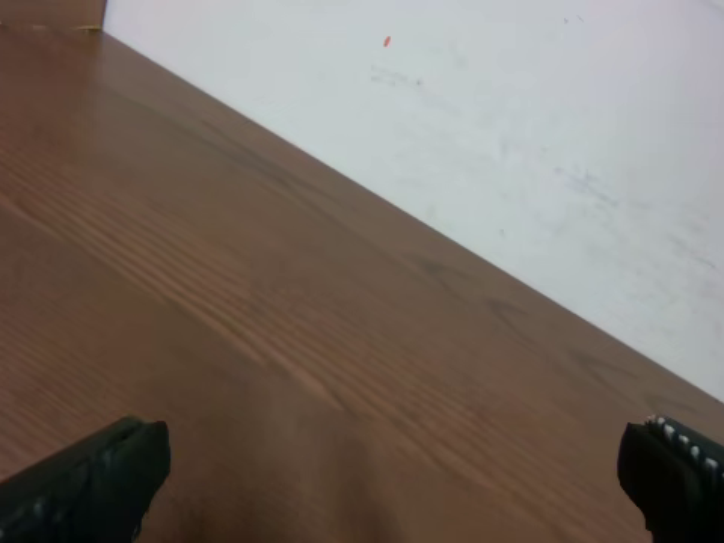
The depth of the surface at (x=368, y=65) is 58 centimeters.
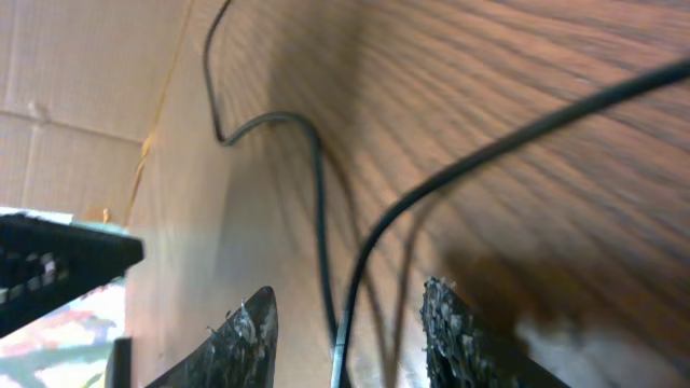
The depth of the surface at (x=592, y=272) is 8 centimeters.
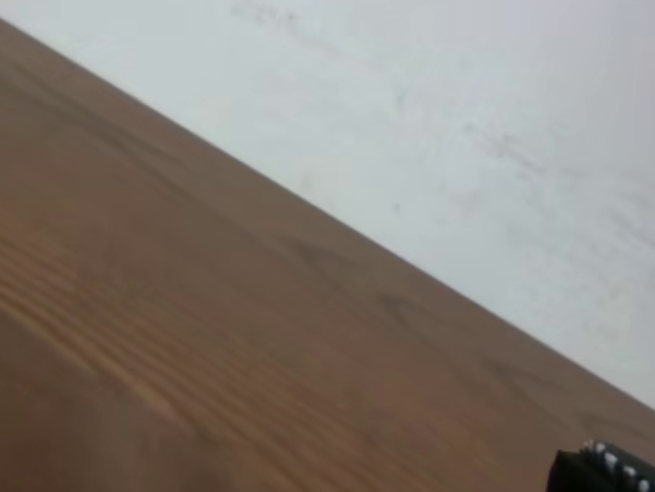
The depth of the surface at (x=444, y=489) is 39 centimeters.
